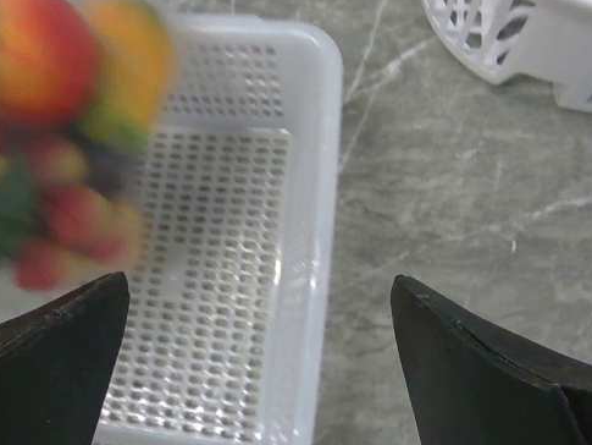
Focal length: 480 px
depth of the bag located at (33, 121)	10in.
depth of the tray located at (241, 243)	16in.
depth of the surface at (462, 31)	16in.
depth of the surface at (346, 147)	17in.
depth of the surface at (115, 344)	5in.
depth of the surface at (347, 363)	15in.
